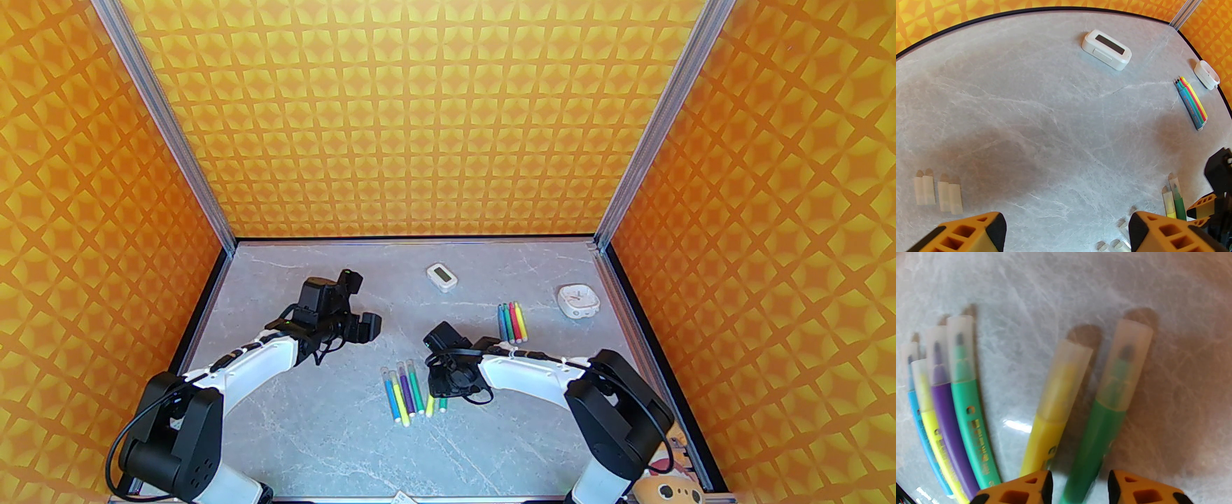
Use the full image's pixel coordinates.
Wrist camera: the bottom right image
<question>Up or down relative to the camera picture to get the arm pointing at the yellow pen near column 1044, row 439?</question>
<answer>up</answer>
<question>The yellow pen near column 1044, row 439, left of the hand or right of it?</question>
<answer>left</answer>
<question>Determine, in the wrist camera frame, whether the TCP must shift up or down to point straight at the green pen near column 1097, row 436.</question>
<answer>up</answer>
